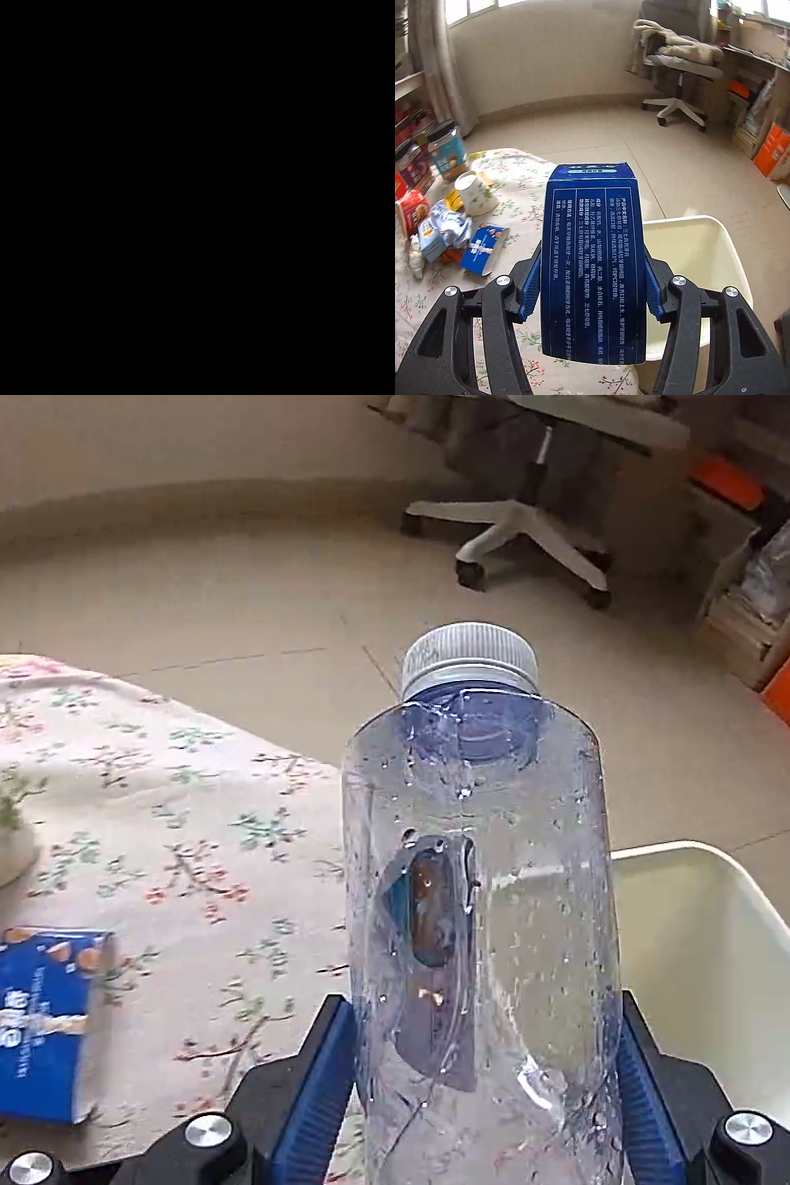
What's the distance between the spot at pixel 557,1081 and the flat blue pack at 36,1022 in metres? Round it.

Estimated: 0.24 m.

what is distance of the spot at pixel 557,1081 to the camera
(Unit: metres) Round it.

0.09 m.

Tell me the distance from the camera to the flat blue pack at 36,1022. (Unit: metres) Round it.

Looks like 0.23 m.

Tell me: the spot at pixel 278,625 or the spot at pixel 426,423, which is nearer the camera?

The spot at pixel 278,625 is closer to the camera.

How far away does the spot at pixel 310,592 sit from the point where this was shot in metres? Round it.

Around 1.19 m.

Camera distance of the floral tablecloth at 167,835 in metres? Round it.

I'd say 0.34 m.

Quick one: depth of the spot at pixel 125,1054 in metres? Round it.

0.24 m or so.

Please estimate how far the spot at pixel 125,1054 lies from the floral tablecloth at 167,835. (Unit: metres) Round it.

Best guess: 0.13 m.

